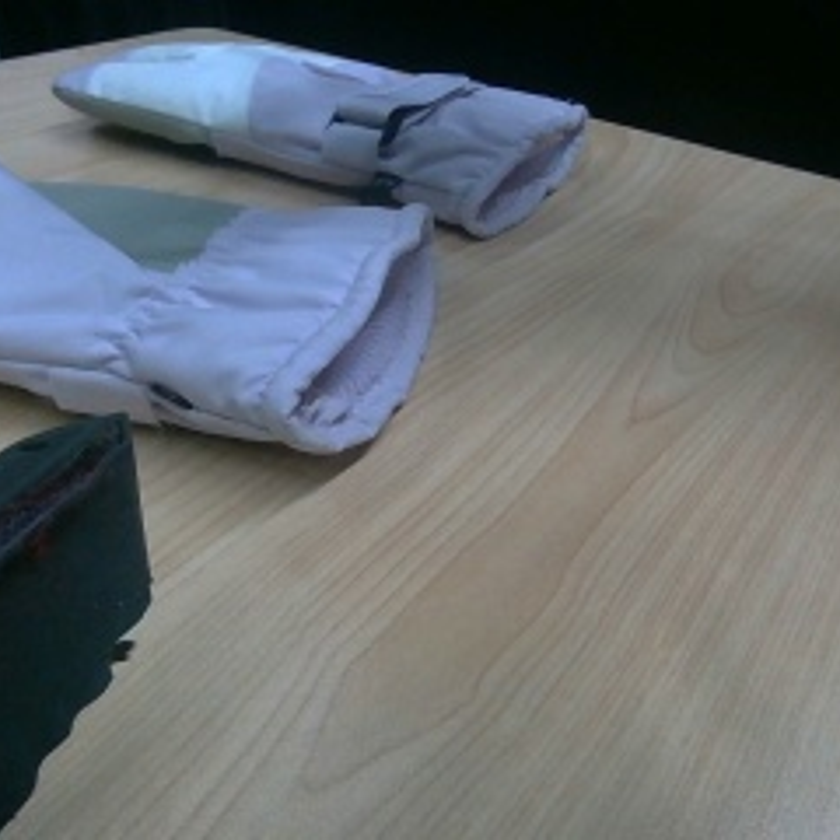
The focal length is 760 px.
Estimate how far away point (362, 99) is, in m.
0.309
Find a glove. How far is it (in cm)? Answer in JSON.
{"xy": [453, 145], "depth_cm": 29.6}
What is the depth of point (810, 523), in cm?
18.2
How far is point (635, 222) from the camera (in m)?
0.318
